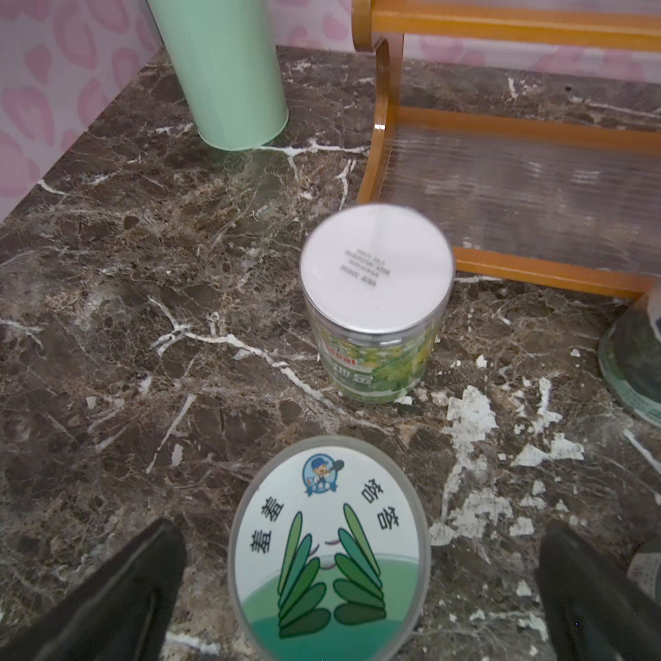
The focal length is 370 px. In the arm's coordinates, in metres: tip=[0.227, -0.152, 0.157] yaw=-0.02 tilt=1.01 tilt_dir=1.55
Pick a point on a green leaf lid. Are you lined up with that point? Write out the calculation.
Green leaf lid: pixel (330, 547)
Where the gripper would land if lowered straight down: (357, 547)
Error right in the image ~ -0.011 m
Error up in the image ~ 0.000 m
Image right, in the arm's axes = (cos(yaw), sin(yaw)) = (cos(-0.02), sin(-0.02)) = (1.000, -0.020)
Image up, in the arm's axes = (-sin(yaw), cos(yaw)) = (0.020, 1.000)
Move = error right * image right + error up * image up = -0.011 * (1.000, -0.020) + 0.000 * (0.020, 1.000) = (-0.011, 0.000) m
Goal = tip + move = (0.227, -0.152) + (-0.011, 0.000) = (0.216, -0.152) m
Length of the move = sqrt((-0.011)**2 + 0.000**2) = 0.011 m
Lined up (within 0.02 m)? 0.011 < 0.02, so yes
